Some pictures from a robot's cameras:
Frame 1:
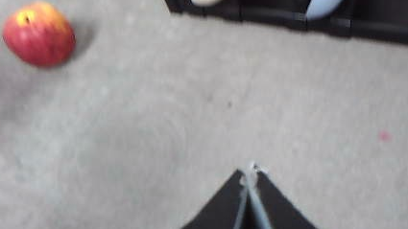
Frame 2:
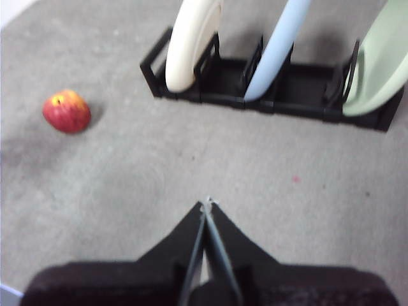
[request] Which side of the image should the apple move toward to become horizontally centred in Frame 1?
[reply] right
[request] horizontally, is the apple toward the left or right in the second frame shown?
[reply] left
